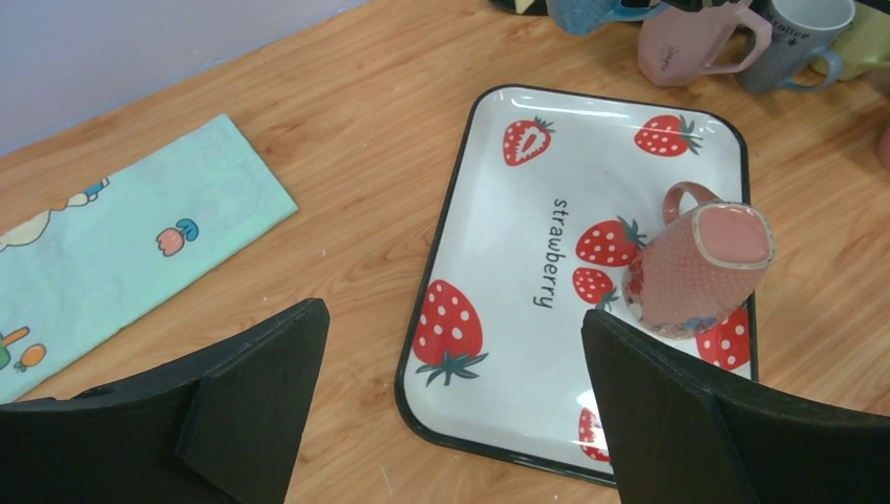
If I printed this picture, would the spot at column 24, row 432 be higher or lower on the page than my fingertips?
Lower.
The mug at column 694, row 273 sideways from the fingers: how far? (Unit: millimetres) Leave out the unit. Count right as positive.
156
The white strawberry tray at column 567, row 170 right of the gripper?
Yep.
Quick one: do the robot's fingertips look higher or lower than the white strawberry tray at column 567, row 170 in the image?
Lower.
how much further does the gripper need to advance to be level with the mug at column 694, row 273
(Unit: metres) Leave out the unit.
0.102
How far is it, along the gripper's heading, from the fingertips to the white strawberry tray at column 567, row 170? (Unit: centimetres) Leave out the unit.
26.5
